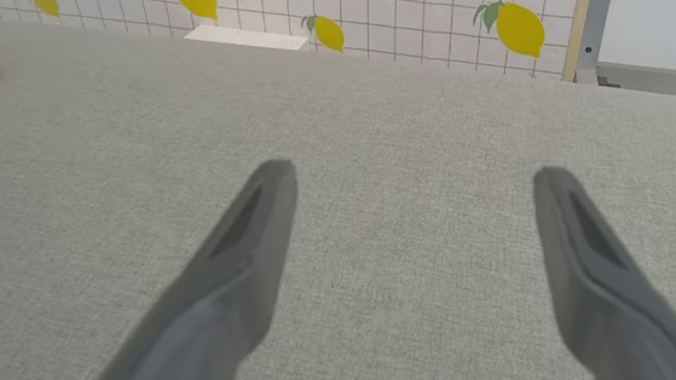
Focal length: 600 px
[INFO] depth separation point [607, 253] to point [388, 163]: 28.9 centimeters
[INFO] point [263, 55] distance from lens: 51.8 centimeters
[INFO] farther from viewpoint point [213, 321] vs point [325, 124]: Point [325, 124]
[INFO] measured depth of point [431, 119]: 41.7 centimeters
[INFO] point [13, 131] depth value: 41.7 centimeters
